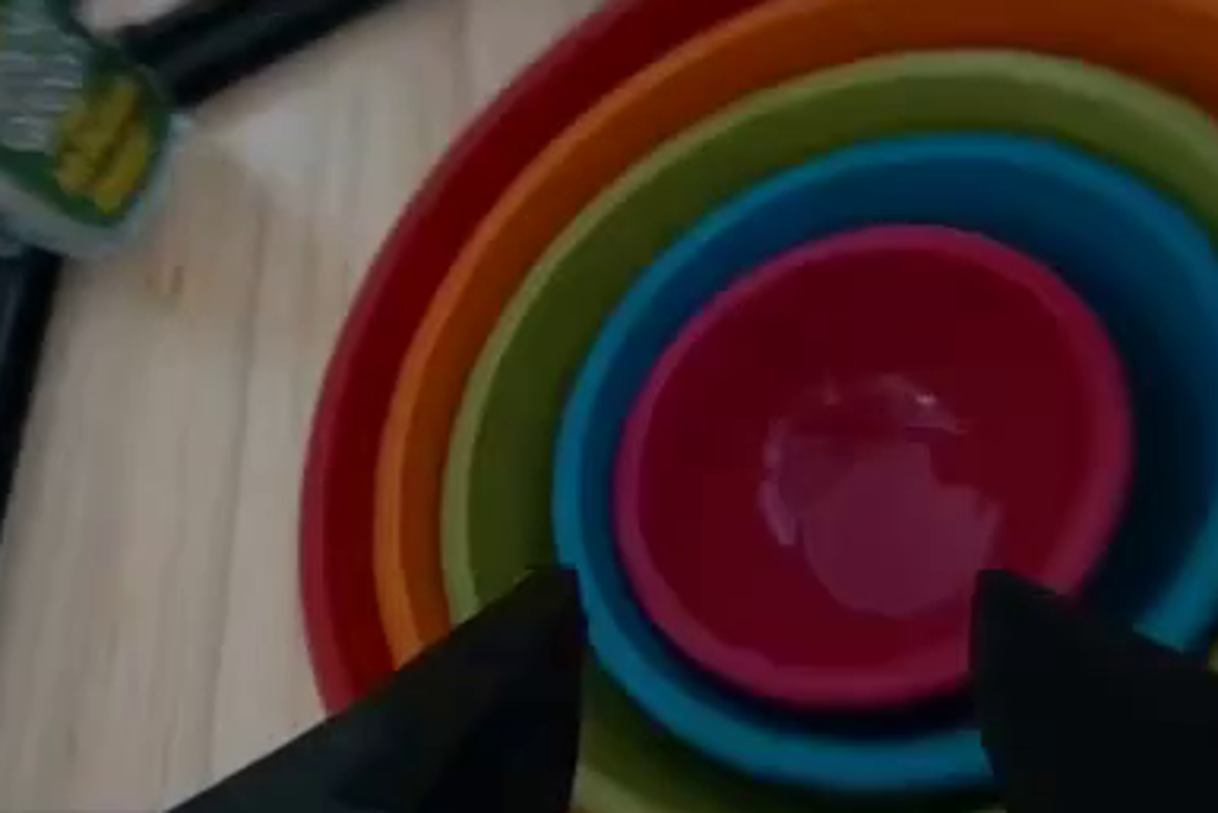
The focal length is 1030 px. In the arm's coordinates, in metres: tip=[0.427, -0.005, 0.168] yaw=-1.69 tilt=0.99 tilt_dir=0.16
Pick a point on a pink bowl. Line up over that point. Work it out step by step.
Pink bowl: at (877, 463)
Going straight down, the gripper lands at: (967, 799)
Offset right in the picture ~ -0.014 m
Offset up in the picture ~ 0.086 m
Picture right, in the arm's axes = (cos(yaw), sin(yaw)) = (cos(-1.69), sin(-1.69)) = (-0.119, -0.993)
Picture up, in the arm's axes = (-sin(yaw), cos(yaw)) = (0.993, -0.119)
Move = offset right * picture right + offset up * picture up = -0.014 * (-0.119, -0.993) + 0.086 * (0.993, -0.119) = (0.087, 0.004) m
Target = tip + move = (0.427, -0.005) + (0.087, 0.004) = (0.514, -0.001) m
Distance to move = sqrt(0.087**2 + 0.004**2) = 0.087 m
Lined up before the move (within 0.02 m)? 0.087 >= 0.02, so no
